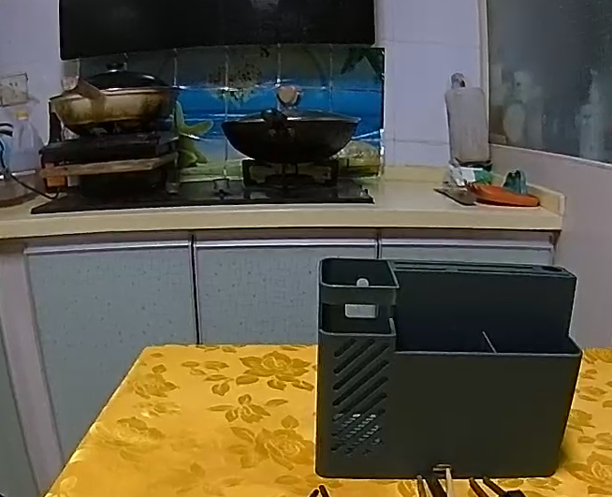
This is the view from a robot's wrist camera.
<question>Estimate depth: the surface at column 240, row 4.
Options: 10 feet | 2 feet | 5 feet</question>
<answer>5 feet</answer>
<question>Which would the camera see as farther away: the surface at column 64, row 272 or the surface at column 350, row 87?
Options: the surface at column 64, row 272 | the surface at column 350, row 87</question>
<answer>the surface at column 350, row 87</answer>
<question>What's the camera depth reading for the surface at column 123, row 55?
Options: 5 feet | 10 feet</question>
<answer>5 feet</answer>
